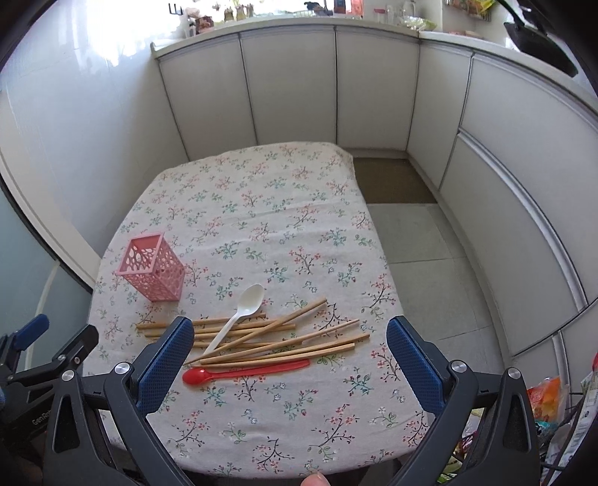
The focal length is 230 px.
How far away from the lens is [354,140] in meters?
1.062

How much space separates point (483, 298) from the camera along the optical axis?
620mm

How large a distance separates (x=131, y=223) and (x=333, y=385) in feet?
1.930

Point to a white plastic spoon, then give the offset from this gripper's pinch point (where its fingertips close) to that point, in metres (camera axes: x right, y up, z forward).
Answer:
(239, 312), offset (-0.081, -0.055, 0.208)

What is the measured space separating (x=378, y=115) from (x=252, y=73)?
2.091 feet

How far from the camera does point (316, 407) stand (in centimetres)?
25.3

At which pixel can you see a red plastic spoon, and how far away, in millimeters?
(243, 372), 289 millimeters

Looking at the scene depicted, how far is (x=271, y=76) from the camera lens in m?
0.797

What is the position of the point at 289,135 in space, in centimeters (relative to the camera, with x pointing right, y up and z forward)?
(-1.0, 58.8, 104.4)

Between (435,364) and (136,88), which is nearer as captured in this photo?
(435,364)

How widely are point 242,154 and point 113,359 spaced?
625 millimetres

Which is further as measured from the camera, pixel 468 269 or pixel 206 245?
pixel 468 269

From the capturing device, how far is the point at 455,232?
0.794m

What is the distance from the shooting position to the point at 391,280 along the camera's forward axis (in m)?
0.366

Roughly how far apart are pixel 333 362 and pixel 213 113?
1.133 meters

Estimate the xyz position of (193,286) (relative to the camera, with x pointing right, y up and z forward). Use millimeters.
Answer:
(-177, -60, 381)

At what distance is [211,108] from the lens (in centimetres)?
90.4

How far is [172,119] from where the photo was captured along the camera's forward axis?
2.963 ft

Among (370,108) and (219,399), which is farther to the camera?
(370,108)
